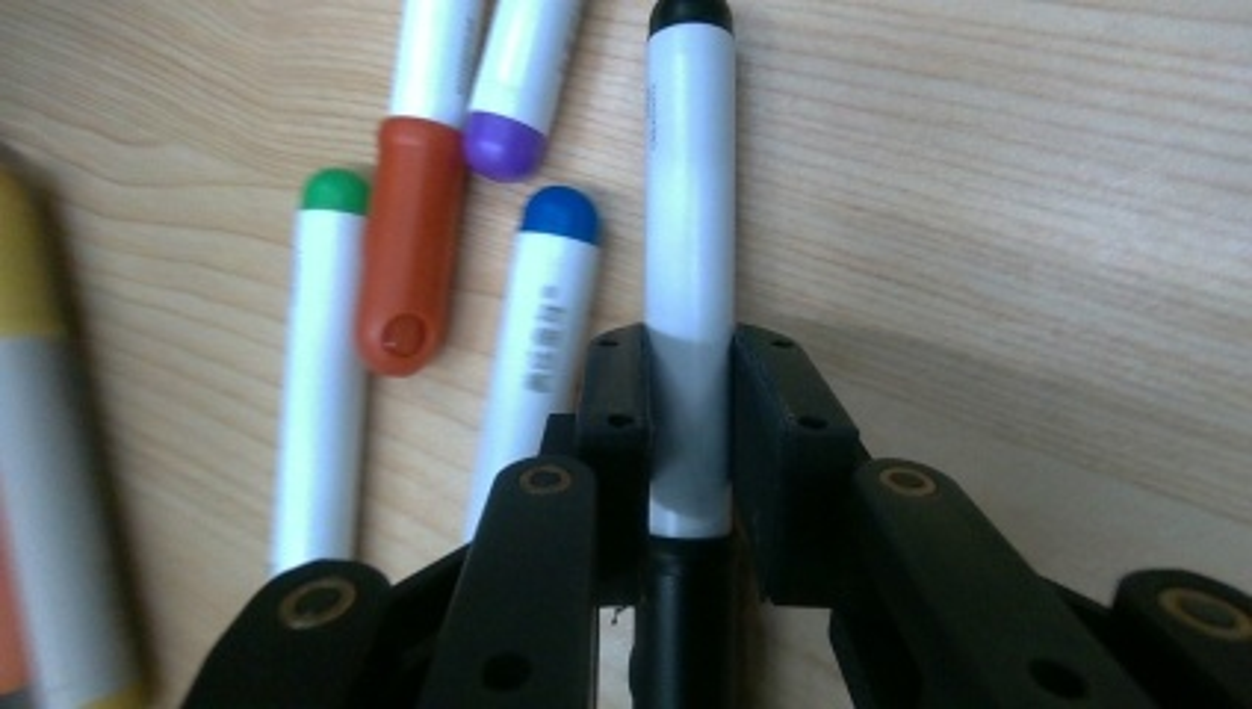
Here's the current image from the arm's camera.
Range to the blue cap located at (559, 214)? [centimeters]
Approx. 11.1 cm.
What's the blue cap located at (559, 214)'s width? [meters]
Approx. 0.013 m.
